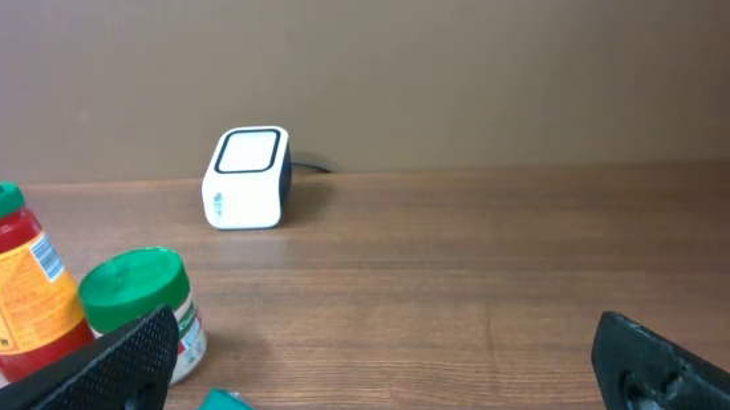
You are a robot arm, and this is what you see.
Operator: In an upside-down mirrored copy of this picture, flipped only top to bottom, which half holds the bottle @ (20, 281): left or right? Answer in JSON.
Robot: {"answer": "left"}
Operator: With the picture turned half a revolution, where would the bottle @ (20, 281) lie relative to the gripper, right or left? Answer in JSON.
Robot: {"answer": "right"}
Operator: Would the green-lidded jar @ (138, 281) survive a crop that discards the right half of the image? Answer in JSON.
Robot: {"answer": "yes"}
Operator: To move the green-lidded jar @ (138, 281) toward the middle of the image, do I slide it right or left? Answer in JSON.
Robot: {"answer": "right"}
